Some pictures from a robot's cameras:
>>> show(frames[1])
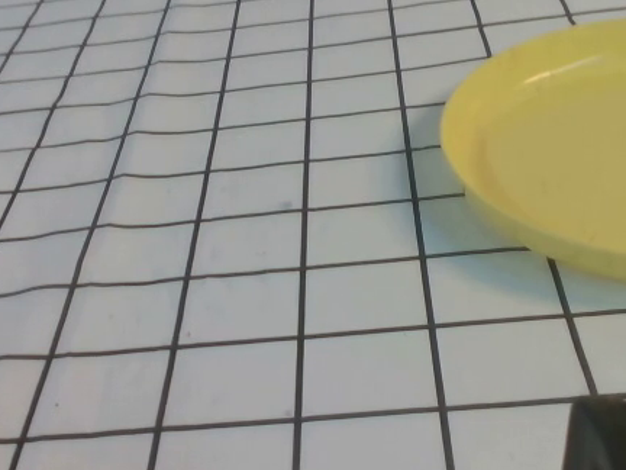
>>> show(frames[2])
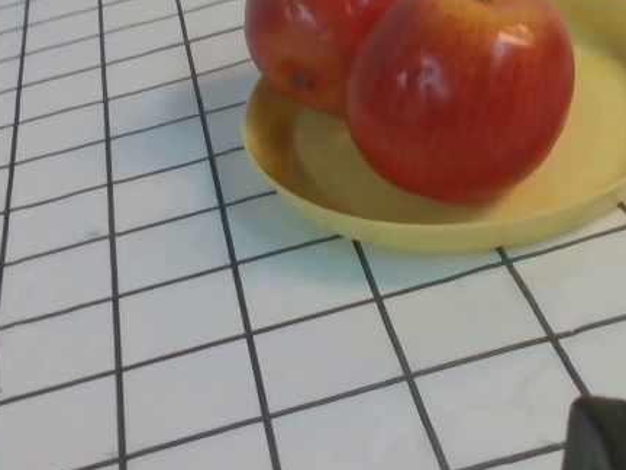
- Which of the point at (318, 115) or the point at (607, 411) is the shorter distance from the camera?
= point at (607, 411)
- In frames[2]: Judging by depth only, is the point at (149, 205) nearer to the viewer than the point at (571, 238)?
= No.
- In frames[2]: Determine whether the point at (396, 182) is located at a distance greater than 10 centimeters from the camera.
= Yes.
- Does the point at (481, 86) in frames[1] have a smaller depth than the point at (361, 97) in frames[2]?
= No.
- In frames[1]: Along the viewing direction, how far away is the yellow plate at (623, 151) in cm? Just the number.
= 38.0
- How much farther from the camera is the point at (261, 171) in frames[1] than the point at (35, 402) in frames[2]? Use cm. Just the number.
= 10.7
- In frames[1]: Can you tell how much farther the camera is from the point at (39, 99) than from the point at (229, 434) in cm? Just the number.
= 21.1
